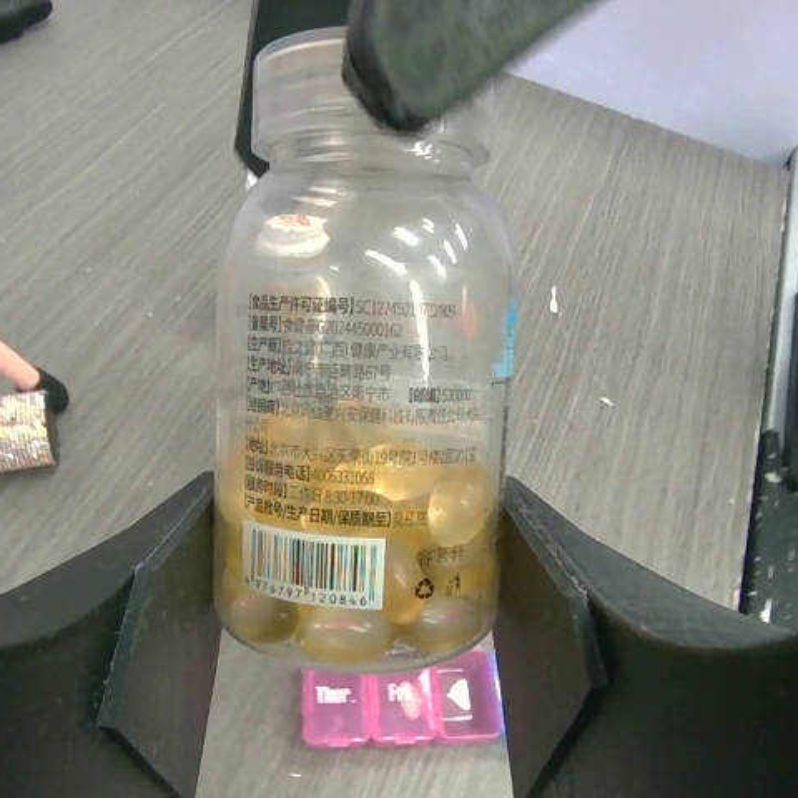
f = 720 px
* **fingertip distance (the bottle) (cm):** 6
